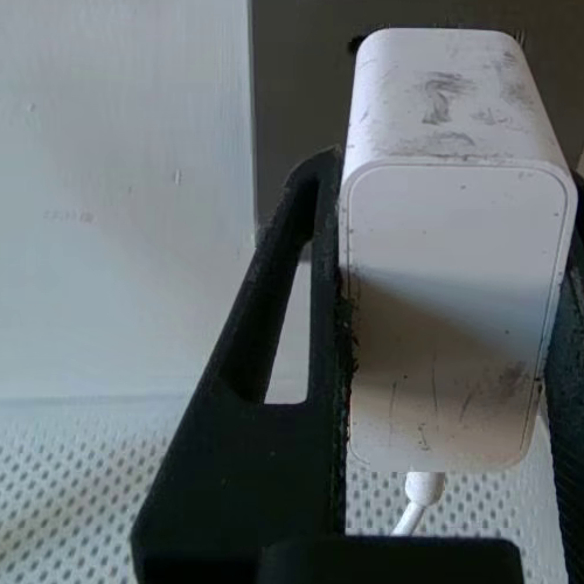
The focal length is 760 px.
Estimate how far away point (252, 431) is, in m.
0.076
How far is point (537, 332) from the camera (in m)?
0.106
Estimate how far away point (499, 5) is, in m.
0.180
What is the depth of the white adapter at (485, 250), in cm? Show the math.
Real size ~ 3.0 cm
Edges: (339, 250), (568, 250)
Apparent size = 568 - 339 = 229 px
Depth = focal length * real size / apparent size = 760 * 3.0 / 229 = 10.0 cm
